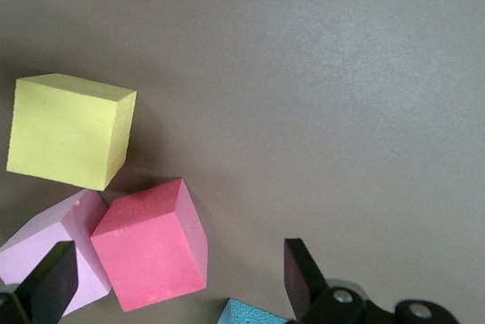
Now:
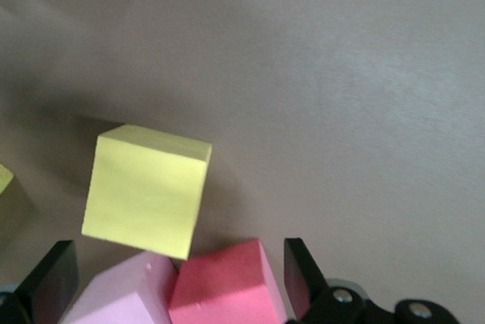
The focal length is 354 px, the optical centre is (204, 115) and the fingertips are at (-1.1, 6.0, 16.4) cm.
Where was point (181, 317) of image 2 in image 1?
[101, 242]
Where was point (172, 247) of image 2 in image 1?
[89, 180]
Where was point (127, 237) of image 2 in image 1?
[47, 172]
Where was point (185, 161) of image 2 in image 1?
[98, 101]
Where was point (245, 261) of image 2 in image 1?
[165, 195]
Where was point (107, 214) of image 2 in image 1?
[28, 152]
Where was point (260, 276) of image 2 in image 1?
[173, 206]
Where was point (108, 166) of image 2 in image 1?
[28, 107]
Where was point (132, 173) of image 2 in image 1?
[50, 113]
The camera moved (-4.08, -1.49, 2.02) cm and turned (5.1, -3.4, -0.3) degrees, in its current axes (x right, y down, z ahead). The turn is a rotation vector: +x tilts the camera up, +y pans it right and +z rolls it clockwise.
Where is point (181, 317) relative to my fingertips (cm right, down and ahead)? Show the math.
Match in image 1: (101, 242)
Lens distortion: small
Corrected for the turn = (101, 242) rotated by (-5.1, 3.4, 0.3) degrees = (119, 276)
Disparity in x = 119 - 181 = -62 px
Pixels from centre = 119 - 204 = -85 px
Depth = (focal length × move right - pixels from centre × move ahead) / disparity = (354 × (-4.08) - (-85) × 2.02) / (-62) = (-1444.32 - (-171.7)) / (-62) = -1272.62 / (-62) = 20.5 cm
Right of the camera = (x - centre x) × depth / focal length = (181 - 204) × 20.5 / 354 = -1.3 cm
Down from the camera = (y - centre y) × depth / focal length = (317 - 115) × 20.5 / 354 = 11.7 cm
Offset = (right, down, depth) - fingertips = (-1.3, 11.7, 20.5) - (-1.1, 6.0, 16.4) = (-0.2, 5.7, 4.1) cm
Would closing now pinch that exact spot? no
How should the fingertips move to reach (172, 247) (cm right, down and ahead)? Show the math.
Match in image 1: (89, 180)
Lens distortion: small
Corrected for the turn = (89, 180) rotated by (-5.1, 3.4, 0.3) degrees = (109, 211)
Disparity in x = 109 - 172 = -63 px
Pixels from centre = 109 - 204 = -95 px
Depth = (focal length × move right - pixels from centre × move ahead) / disparity = (354 × (-4.08) - (-95) × 2.02) / (-63) = (-1444.32 - (-191.9)) / (-63) = -1252.42 / (-63) = 19.9 cm
Right of the camera = (x - centre x) × depth / focal length = (172 - 204) × 19.9 / 354 = -1.8 cm
Down from the camera = (y - centre y) × depth / focal length = (247 - 115) × 19.9 / 354 = 7.4 cm
Offset = (right, down, depth) - fingertips = (-1.8, 7.4, 19.9) - (-1.1, 6.0, 16.4) = (-0.7, 1.4, 3.5) cm
Would closing now pinch that exact spot? no
